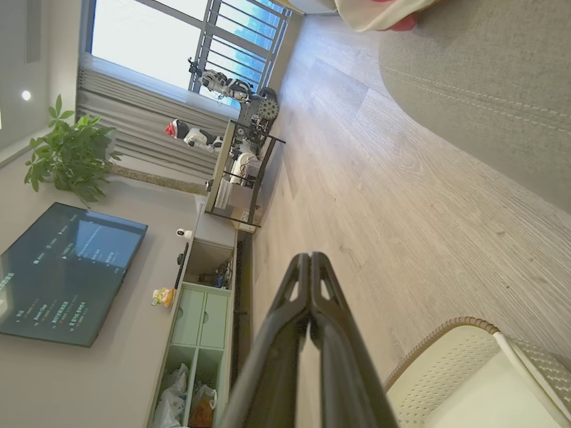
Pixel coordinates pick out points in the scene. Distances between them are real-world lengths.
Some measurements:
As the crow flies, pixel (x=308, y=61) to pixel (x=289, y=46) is one hundred twelve centimetres.
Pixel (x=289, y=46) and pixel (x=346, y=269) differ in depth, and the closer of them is pixel (x=346, y=269).
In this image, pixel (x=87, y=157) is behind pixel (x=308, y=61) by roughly sixty-four centimetres.
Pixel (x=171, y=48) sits three hundred fifty-five centimetres from the camera.
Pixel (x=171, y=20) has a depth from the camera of three hundred forty-two centimetres.
